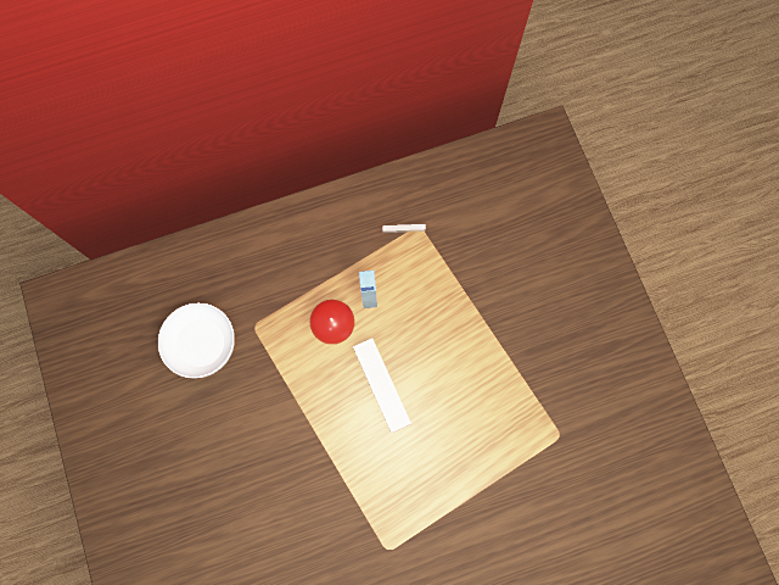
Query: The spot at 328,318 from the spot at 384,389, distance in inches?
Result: around 5.2 inches
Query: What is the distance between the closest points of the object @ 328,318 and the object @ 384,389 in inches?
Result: around 0.6 inches
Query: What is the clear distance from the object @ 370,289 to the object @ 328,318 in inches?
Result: around 0.8 inches
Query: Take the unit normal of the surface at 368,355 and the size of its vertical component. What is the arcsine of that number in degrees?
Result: around 90 deg
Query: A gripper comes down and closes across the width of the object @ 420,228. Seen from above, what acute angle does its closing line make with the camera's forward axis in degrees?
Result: around 3 deg
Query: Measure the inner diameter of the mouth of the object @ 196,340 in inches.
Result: around 4.3 inches
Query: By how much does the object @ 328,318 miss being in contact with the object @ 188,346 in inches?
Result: around 4.4 inches
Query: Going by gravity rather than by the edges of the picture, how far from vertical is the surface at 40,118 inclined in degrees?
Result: around 0 deg
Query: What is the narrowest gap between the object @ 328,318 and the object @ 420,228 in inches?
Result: around 5.3 inches
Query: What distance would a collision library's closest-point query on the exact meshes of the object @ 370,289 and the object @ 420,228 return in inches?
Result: around 3.6 inches
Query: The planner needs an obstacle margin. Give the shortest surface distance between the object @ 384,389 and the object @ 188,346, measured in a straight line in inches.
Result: around 6.9 inches
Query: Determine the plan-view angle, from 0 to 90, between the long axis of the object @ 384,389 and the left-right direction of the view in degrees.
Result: around 66 deg
